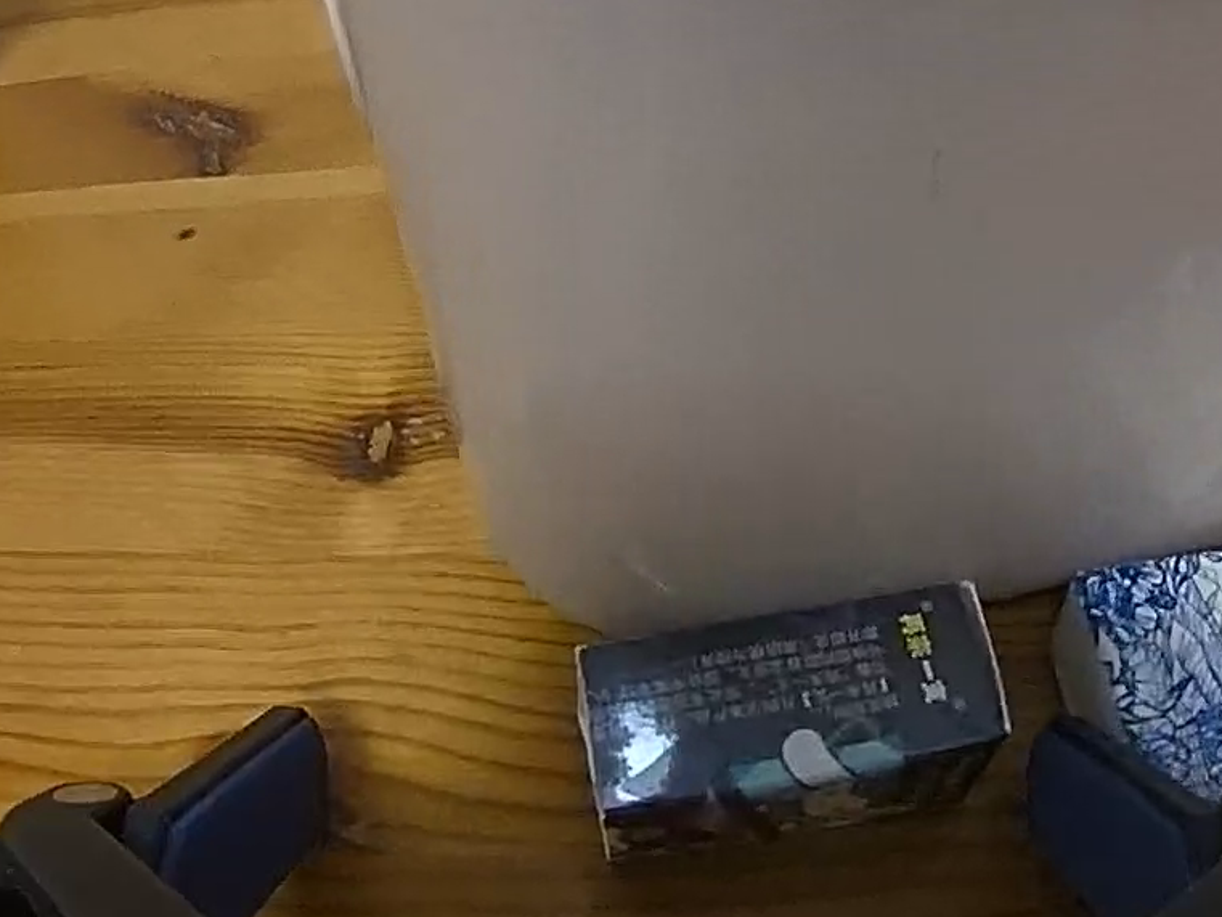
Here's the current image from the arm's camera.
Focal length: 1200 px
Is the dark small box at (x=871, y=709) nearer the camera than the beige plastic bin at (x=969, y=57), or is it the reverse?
beige plastic bin
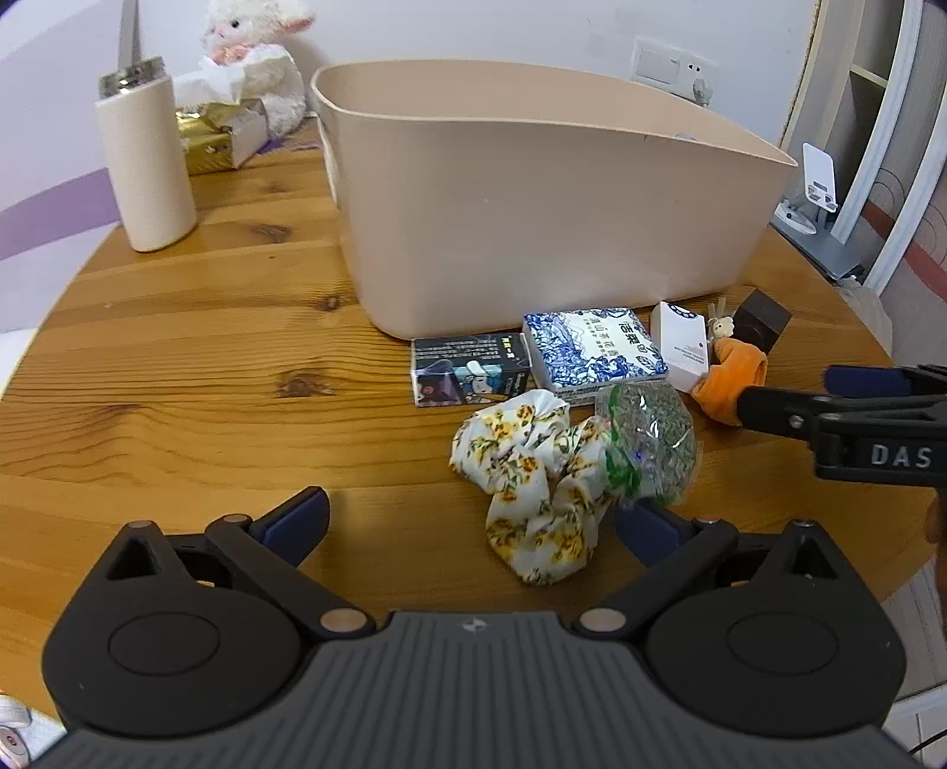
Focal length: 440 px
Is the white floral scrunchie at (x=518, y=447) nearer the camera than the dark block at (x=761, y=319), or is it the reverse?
white floral scrunchie
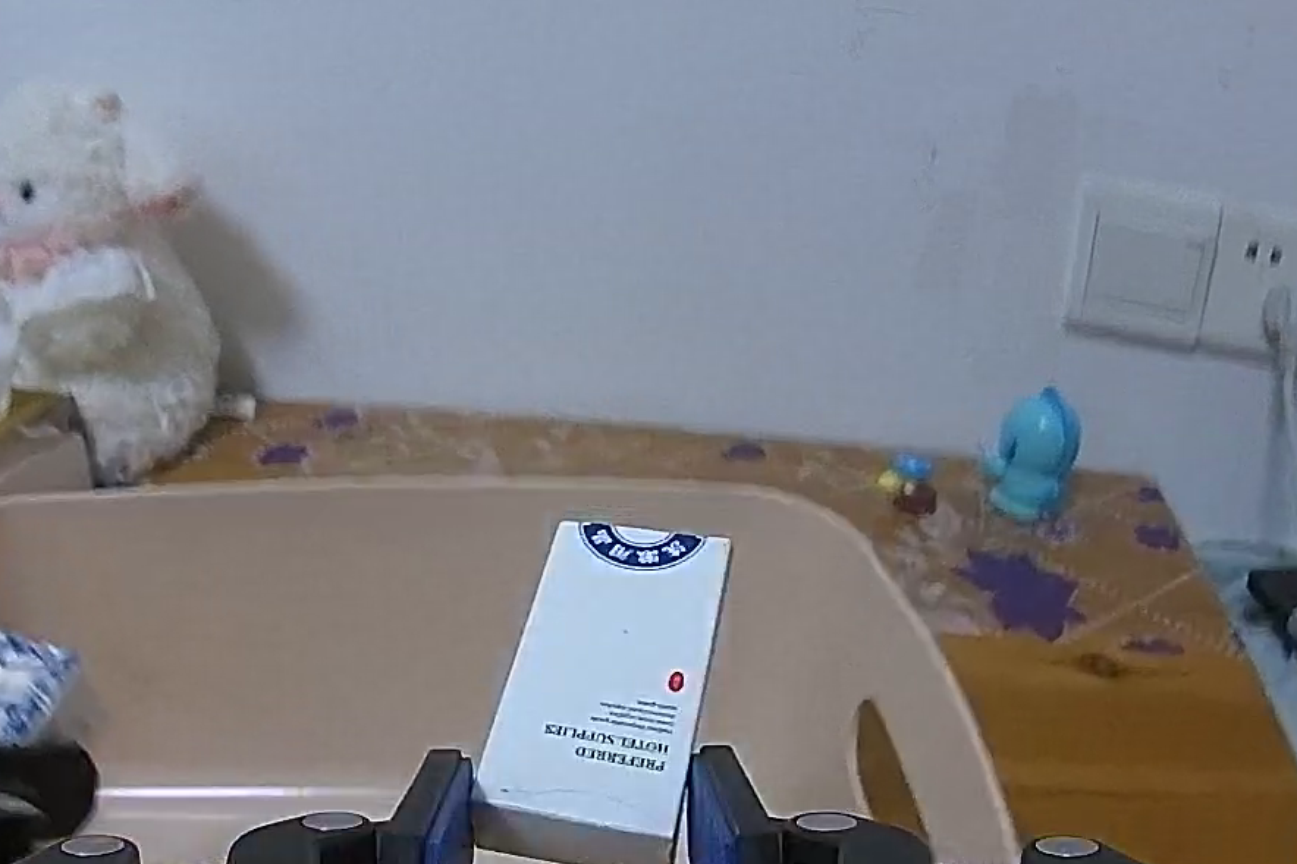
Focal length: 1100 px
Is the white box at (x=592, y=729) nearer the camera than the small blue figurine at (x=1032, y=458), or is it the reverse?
white box
